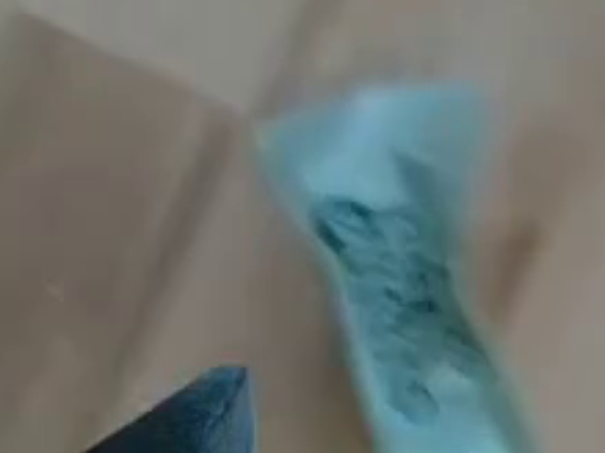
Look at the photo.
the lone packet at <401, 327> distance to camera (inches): 5.2
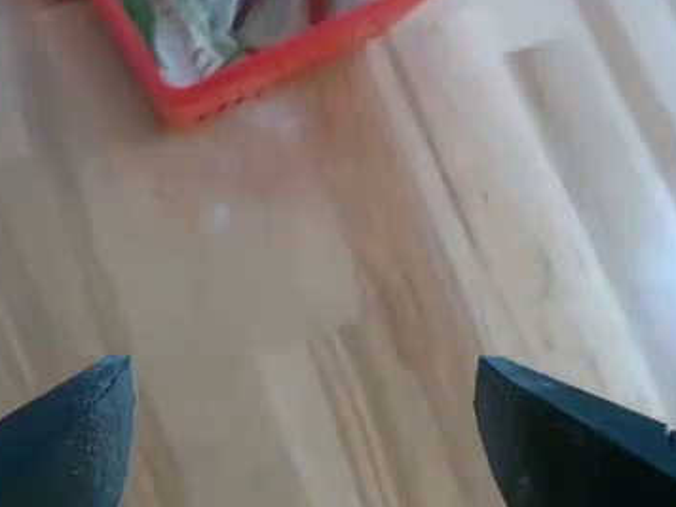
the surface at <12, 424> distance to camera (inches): 2.9
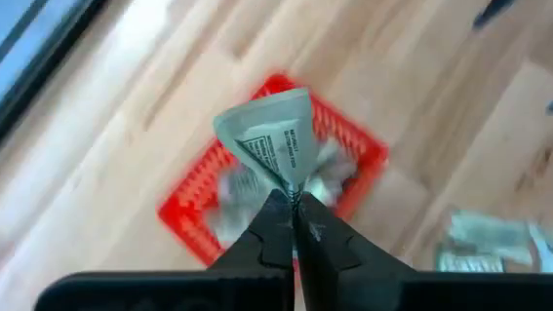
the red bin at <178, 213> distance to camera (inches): 9.7
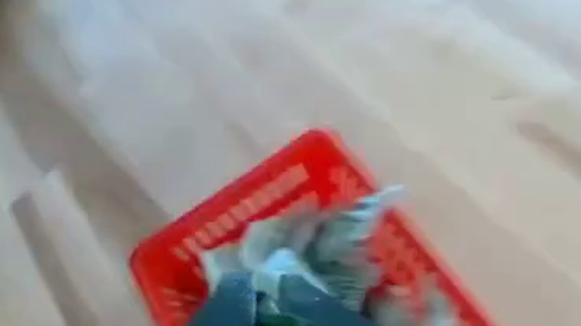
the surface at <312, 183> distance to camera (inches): 9.9
